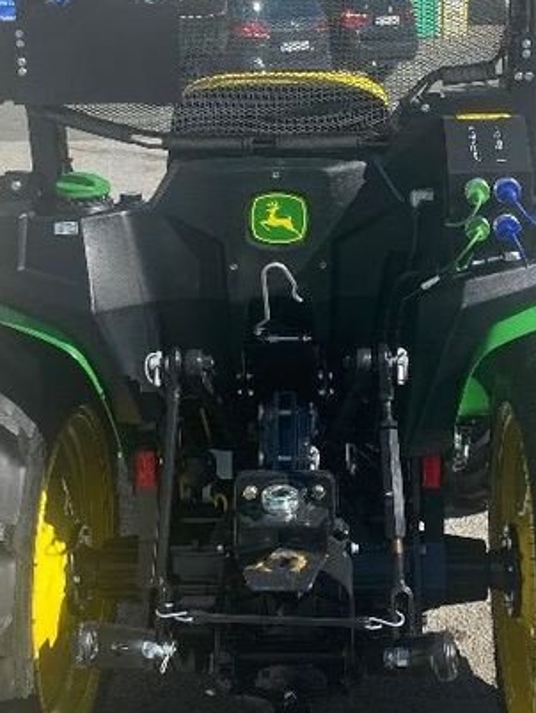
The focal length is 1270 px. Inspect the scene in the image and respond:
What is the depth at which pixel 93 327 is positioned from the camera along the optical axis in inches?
111

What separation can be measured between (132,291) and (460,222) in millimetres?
756

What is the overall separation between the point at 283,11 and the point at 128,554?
1393 millimetres

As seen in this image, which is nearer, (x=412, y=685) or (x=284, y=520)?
(x=284, y=520)

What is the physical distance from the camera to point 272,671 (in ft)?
8.81

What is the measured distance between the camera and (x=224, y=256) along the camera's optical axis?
9.90ft

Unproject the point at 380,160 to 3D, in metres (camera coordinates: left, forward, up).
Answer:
(-0.28, 3.11, 0.49)

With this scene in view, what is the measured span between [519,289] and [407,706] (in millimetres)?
1346

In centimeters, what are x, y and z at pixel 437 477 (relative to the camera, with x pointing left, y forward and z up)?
(-42, 318, -30)

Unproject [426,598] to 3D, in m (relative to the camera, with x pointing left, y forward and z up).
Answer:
(-0.35, 2.83, -0.53)

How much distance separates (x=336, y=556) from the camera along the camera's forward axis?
2.64m

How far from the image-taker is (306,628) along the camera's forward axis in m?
2.70

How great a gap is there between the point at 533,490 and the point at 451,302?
0.44 m

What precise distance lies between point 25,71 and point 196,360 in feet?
2.70

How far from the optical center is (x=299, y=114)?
3086 millimetres

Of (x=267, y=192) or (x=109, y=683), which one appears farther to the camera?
(x=109, y=683)

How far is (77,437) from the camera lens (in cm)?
340

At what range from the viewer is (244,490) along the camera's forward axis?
2.72 m

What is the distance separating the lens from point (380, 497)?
3035 millimetres

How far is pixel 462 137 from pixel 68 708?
1.66 meters
